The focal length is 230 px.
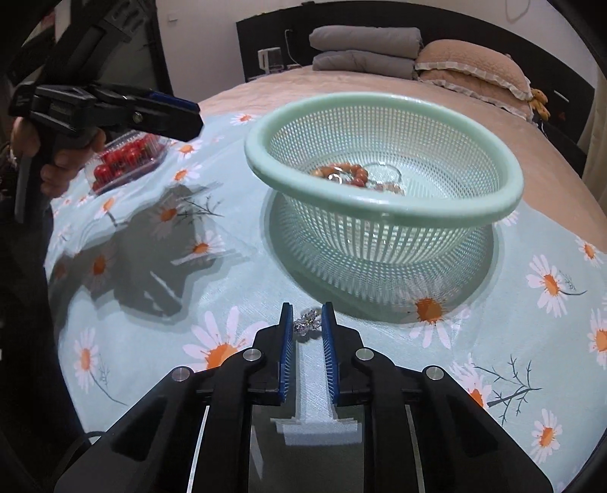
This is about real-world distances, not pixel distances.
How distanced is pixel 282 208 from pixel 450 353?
0.173m

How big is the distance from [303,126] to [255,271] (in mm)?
145

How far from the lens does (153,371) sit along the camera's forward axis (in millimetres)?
113

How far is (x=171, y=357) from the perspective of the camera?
0.119m

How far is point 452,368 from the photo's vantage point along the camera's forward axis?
0.340 feet

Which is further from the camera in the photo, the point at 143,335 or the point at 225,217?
the point at 225,217

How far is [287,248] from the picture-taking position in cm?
17.5

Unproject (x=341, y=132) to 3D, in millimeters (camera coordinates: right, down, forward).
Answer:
(41, -130, 228)

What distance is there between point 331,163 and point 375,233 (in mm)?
156

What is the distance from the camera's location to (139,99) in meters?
0.082

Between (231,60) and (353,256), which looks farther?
(231,60)

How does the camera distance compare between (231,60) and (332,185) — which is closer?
(332,185)

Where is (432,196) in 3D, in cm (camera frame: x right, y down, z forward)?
(12.4, -5.3, 19.5)

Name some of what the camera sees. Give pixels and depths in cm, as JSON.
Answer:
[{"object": "small silver trinket", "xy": [306, 321], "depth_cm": 13.3}, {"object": "basket", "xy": [383, 197], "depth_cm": 8.5}, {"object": "daisy cloth", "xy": [227, 303], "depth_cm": 14.3}]

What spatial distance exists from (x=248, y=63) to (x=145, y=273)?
2469 mm

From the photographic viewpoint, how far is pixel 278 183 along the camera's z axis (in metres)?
0.103

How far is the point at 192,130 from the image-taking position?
109 millimetres

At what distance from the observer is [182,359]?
118mm
